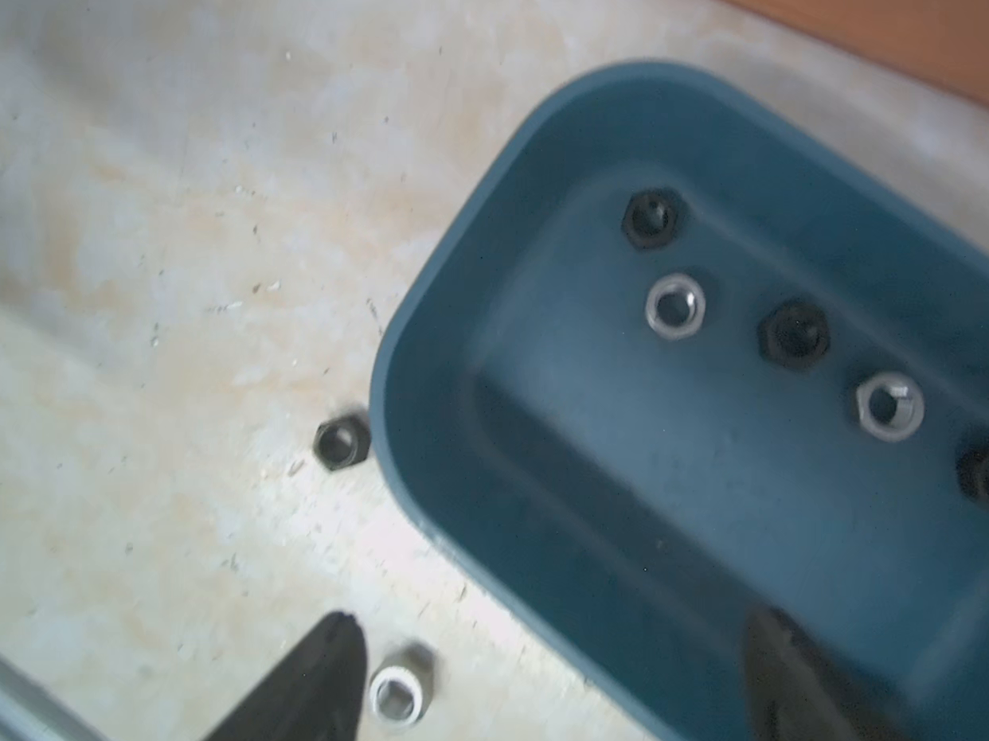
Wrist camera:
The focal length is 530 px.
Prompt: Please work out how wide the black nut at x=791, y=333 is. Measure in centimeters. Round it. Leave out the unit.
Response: 3

